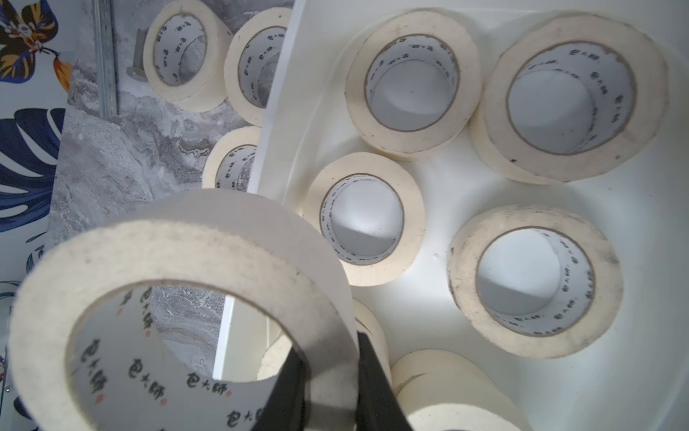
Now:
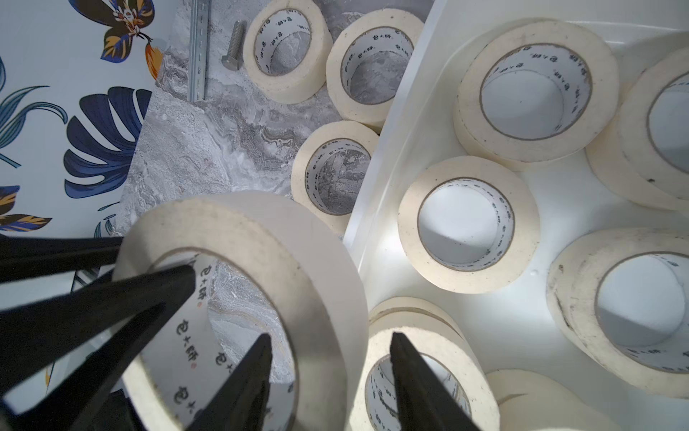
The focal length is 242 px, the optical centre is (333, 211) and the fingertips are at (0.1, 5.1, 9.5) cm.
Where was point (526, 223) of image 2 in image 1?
[414, 213]
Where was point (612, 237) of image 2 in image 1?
[486, 218]
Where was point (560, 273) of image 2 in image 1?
[451, 255]
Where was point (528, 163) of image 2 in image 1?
[412, 154]
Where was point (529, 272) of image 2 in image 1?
[429, 257]
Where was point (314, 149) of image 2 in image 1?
[221, 158]
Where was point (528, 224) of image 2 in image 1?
[415, 213]
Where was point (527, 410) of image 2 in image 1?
[425, 390]
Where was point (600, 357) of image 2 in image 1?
[483, 330]
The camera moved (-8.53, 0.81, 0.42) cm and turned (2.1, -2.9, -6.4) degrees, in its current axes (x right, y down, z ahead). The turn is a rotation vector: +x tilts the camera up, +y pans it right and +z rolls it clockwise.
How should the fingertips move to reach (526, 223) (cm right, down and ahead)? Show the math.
Match in image 1: (414, 213)
Lens distortion: small
Corrected for the turn = (414, 213) rotated by (-2.1, 2.9, 6.4) degrees = (427, 232)
Shift in x = 427 - 526 = -99 px
Pixels from centre = 427 - 333 = 94 px
Depth = (focal length * move right - pixels from centre * move ahead) / shift = (242 * (-8.53) - 94 * 0.42) / (-99) = (-2064.26 - 39.48) / (-99) = -2103.74 / (-99) = 21.2 cm
Right of the camera: about 17.1 cm
Down from the camera: about 1.1 cm
From the fingertips = (right, down, depth) - fingertips = (17.1, 1.1, 21.2) - (0.1, 5.1, 9.5) = (17.0, -4.0, 11.7) cm
Between the fingers? no
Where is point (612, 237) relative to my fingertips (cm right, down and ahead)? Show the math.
Match in image 1: (486, 218)
Lens distortion: small
Corrected for the turn = (486, 218) rotated by (-2.1, 2.9, 6.4) degrees = (502, 246)
Shift in x = 502 - 612 = -110 px
Pixels from centre = 502 - 333 = 169 px
Depth = (focal length * move right - pixels from centre * move ahead) / shift = (242 * (-8.53) - 169 * 0.42) / (-110) = (-2064.26 - 70.98) / (-110) = -2135.24 / (-110) = 19.4 cm
Right of the camera: about 22.5 cm
Down from the camera: about 2.0 cm
From the fingertips = (right, down, depth) - fingertips = (22.5, 2.0, 19.4) - (0.1, 5.1, 9.5) = (22.4, -3.1, 9.9) cm
Between the fingers? no
